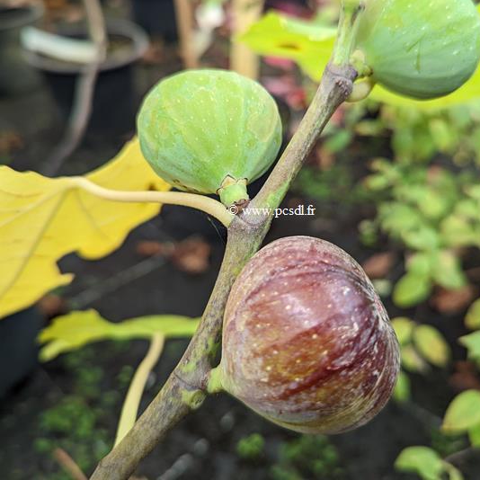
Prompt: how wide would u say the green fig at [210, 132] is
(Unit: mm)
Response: 36mm

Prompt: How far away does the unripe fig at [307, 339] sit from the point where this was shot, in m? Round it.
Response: 0.20m

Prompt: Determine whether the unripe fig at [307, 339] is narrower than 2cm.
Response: no

